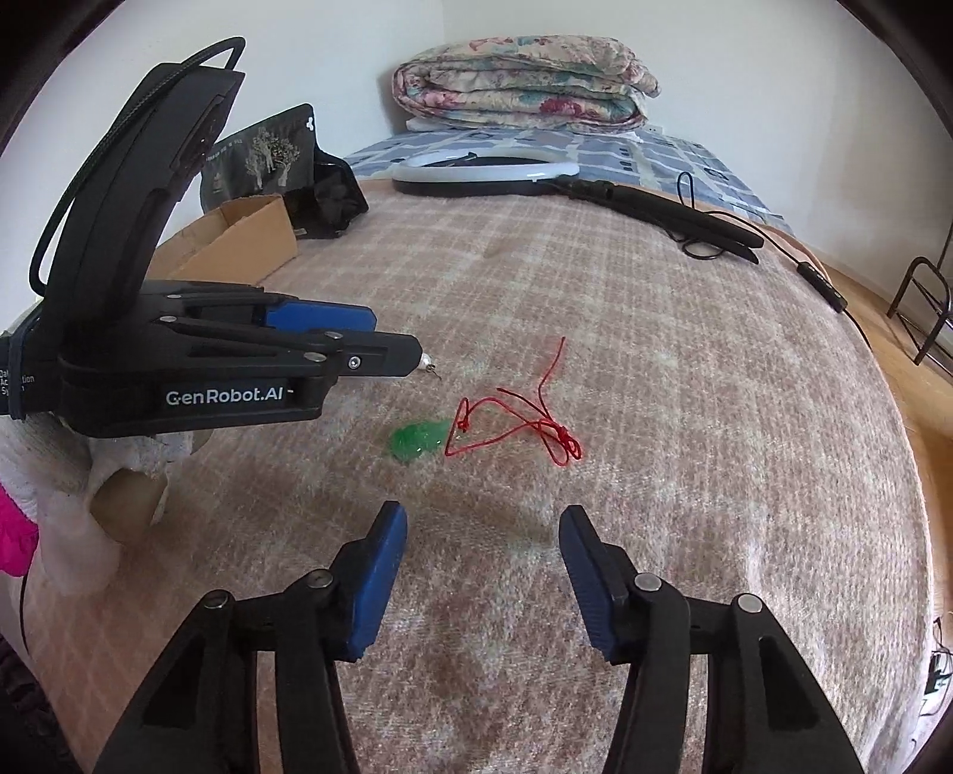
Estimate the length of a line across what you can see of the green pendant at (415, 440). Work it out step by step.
True size ≈ 2.8 cm
Opposite edges: (390, 451), (449, 427)
Size in pixels = √((449 − 390)² + (451 − 427)²) = 64 px
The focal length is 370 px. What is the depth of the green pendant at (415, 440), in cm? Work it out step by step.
Distance from the camera = focal length × true size ÷ size in pixels = 370 × 2.8 ÷ 64 = 16.2 cm
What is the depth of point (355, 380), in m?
0.19
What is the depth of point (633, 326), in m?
0.20
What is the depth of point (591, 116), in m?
0.72
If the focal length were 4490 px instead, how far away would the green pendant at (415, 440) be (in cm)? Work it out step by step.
Distance from the camera = focal length × true size ÷ size in pixels = 4490 × 2.8 ÷ 64 = 196.4 cm
